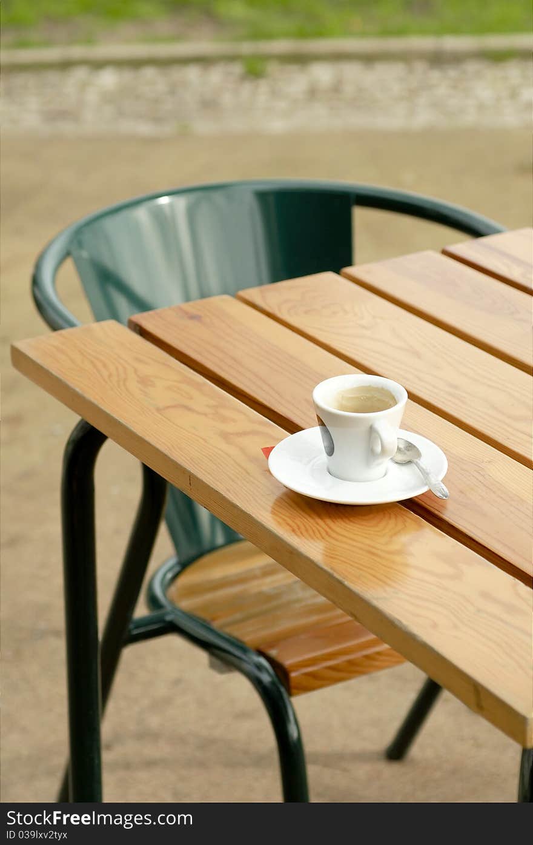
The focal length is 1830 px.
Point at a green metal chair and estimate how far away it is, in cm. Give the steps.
Pixel: (168, 276)
Edge pixels: (96, 796), (227, 183)
Span in pixels = √((227 - 96)² + (796 - 183)²) = 627 px
True span ≈ 66.2 cm
Depth = focal length × true span / span in pixels = 1830 × 66.2 / 627 = 193.2 cm
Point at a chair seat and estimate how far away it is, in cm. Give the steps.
Pixel: (280, 618)
Edge pixels: (188, 568), (374, 671)
Span in pixels = √((374 - 188)² + (671 - 568)²) = 213 px
True span ≈ 20.4 cm
Depth = focal length × true span / span in pixels = 1830 × 20.4 / 213 = 175.3 cm
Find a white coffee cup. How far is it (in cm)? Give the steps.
Pixel: (359, 428)
Edge pixels: (358, 480), (359, 375)
Span in pixels = √((359 - 358)² + (480 - 375)²) = 105 px
True span ≈ 7.6 cm
Depth = focal length × true span / span in pixels = 1830 × 7.6 / 105 = 132.5 cm
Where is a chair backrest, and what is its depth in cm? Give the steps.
Pixel: (208, 266)
Edge pixels: (172, 540), (243, 183)
Span in pixels = √((243 - 172)² + (540 - 183)²) = 364 px
True span ≈ 39.3 cm
Depth = focal length × true span / span in pixels = 1830 × 39.3 / 364 = 197.6 cm
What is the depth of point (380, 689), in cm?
225.1
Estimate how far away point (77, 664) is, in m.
1.702
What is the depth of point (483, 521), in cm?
132.4
